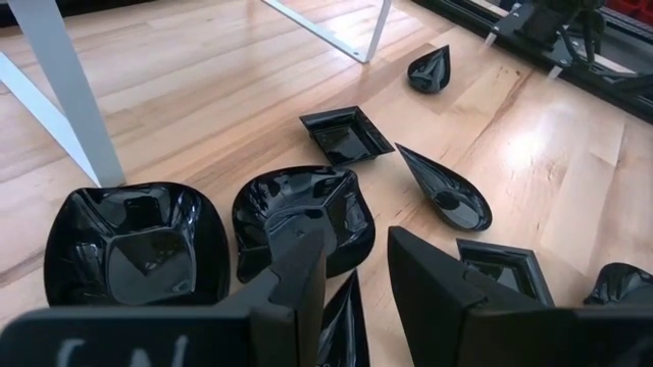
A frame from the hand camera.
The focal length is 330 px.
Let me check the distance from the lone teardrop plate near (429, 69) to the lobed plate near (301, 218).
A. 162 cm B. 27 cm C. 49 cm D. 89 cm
B.

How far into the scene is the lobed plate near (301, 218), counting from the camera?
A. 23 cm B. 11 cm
A.

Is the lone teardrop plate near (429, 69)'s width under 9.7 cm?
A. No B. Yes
B.

